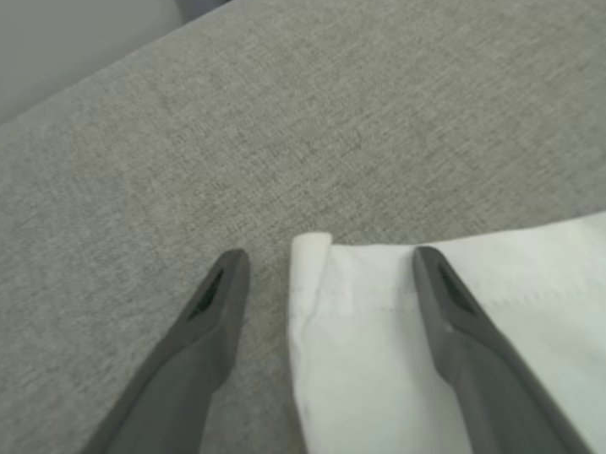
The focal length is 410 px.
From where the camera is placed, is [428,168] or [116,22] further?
[116,22]

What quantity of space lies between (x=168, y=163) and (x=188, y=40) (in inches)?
1.87

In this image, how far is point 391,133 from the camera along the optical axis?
4.39 inches

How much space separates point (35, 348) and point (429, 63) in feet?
0.418

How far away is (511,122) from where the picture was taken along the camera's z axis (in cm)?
10.9

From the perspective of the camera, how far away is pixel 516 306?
8.8 cm

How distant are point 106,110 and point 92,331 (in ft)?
0.219

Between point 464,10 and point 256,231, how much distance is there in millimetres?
98

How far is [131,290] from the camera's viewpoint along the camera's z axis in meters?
0.103

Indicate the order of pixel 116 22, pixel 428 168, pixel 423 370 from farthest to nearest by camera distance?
pixel 116 22, pixel 428 168, pixel 423 370

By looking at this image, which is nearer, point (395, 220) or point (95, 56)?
point (395, 220)

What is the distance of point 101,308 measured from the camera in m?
0.102

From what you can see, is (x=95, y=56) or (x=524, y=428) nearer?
(x=524, y=428)

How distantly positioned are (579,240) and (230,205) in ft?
0.282

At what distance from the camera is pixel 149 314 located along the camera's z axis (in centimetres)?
10.0

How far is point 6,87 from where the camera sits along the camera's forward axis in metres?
0.407

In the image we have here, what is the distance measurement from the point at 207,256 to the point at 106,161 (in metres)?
0.043

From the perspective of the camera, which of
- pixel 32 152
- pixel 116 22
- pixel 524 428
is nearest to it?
pixel 524 428

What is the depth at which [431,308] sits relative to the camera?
8.3cm

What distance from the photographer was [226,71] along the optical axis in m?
0.129

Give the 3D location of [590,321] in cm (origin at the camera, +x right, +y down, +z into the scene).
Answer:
(6.3, 2.1, 8.4)

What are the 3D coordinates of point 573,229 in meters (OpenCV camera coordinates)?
(0.065, 0.001, 0.094)

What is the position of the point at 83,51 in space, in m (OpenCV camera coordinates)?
(-0.214, -0.171, 0.421)
